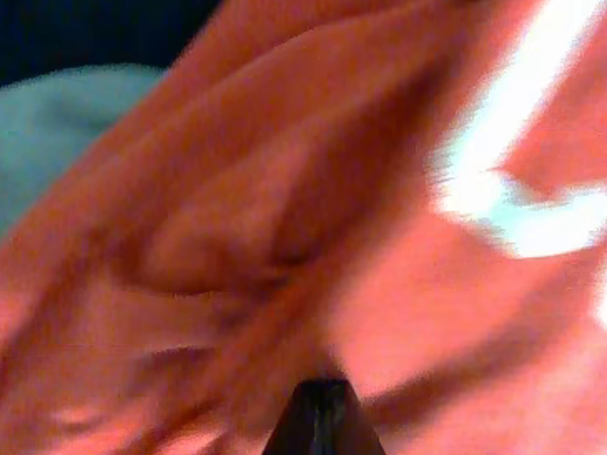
Compute the depth of point x=150, y=371 in camera coordinates.
A) 14 cm
B) 5 cm
C) 9 cm
D) 7 cm

C

Along the viewing direction, how far away is point x=360, y=379?
A) 5 cm
B) 9 cm

B

distance from camera to point x=160, y=382?
A) 37 cm
B) 10 cm
C) 23 cm
D) 15 cm

B

Say the depth of point x=365, y=298.
A) 9 cm
B) 13 cm

A

How much distance lies between point x=564, y=218 and point x=365, y=298, point to point?
A) 4 cm
B) 2 cm

A

